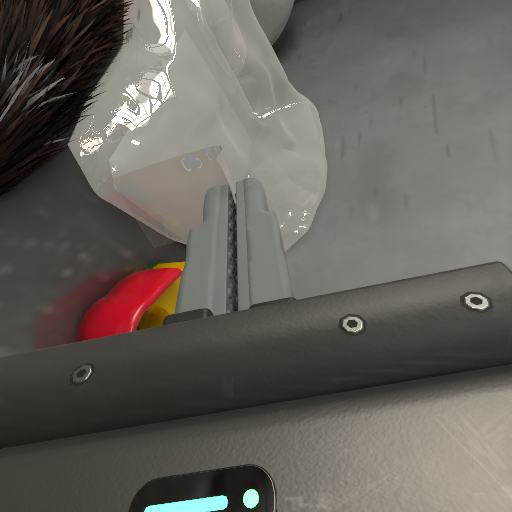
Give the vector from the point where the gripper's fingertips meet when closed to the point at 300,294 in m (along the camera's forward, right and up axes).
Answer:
(0.328, 0.069, -0.077)

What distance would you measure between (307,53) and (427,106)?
365 mm

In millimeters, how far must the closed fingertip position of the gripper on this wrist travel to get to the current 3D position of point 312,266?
356

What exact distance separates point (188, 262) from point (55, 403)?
5.4 centimetres

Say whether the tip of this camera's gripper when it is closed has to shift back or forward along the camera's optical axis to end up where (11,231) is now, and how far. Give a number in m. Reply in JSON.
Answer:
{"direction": "forward", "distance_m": 0.142}

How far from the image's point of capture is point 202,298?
9.2 centimetres

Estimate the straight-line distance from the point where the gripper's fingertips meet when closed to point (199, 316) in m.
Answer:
0.078

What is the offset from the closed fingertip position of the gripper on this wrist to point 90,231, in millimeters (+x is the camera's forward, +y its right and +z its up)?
(209, -164, 2)

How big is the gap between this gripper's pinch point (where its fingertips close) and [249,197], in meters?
0.022

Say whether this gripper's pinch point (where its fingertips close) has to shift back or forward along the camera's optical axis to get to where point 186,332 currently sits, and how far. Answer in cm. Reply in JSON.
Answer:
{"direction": "back", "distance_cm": 8.4}

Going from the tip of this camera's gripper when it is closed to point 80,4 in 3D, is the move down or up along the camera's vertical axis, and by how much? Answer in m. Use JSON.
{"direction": "up", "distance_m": 0.203}

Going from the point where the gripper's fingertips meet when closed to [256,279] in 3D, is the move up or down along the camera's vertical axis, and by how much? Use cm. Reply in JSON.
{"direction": "down", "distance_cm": 3.0}

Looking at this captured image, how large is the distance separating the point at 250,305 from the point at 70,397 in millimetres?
42

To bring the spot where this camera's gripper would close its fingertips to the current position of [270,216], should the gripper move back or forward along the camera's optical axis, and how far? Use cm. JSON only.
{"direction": "back", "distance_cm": 3.5}

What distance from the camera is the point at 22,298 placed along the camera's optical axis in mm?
297

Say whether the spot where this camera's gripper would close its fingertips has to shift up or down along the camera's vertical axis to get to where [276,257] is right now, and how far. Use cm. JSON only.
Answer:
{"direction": "down", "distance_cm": 2.4}

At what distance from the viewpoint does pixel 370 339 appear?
0.187 ft

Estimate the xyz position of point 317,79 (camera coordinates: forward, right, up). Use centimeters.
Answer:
(72.3, 12.9, 36.9)

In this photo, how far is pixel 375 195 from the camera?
508mm

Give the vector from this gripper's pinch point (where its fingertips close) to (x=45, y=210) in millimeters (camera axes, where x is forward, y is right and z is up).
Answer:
(169, -187, 19)
